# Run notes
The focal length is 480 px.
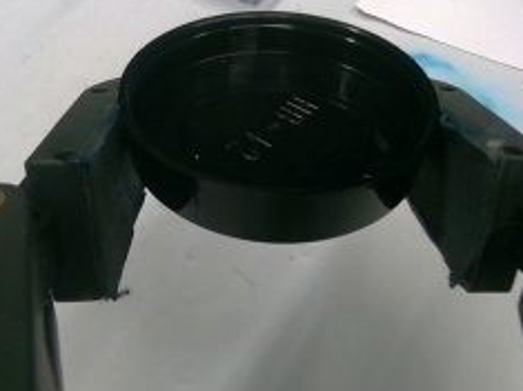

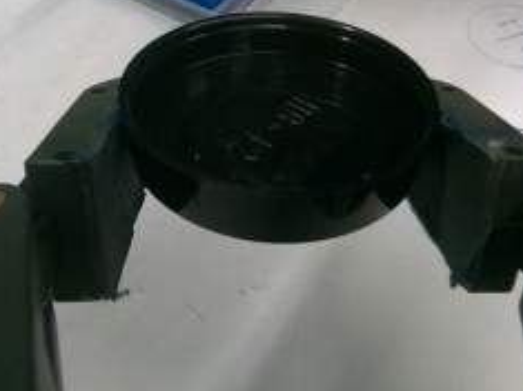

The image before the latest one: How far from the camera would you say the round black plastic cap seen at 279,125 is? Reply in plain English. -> Approximately 9.1 centimetres.
